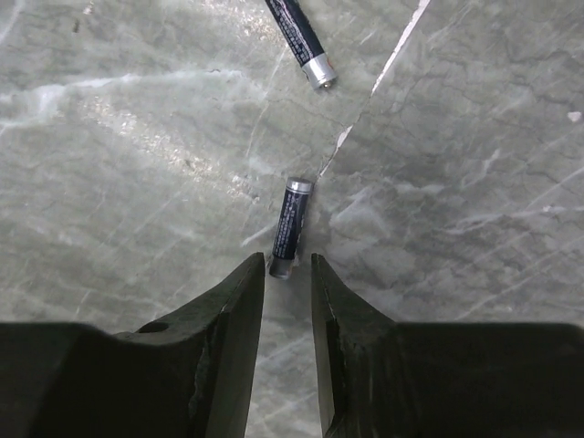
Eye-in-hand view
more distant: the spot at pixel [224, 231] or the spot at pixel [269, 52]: The spot at pixel [224, 231].
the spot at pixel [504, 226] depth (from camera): 14.5cm.
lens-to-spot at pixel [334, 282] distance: 10.7cm.
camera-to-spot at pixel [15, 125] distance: 15.1cm.
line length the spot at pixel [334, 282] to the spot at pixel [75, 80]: 13.0cm.
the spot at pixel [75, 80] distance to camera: 14.3cm.
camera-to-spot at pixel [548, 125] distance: 13.3cm.
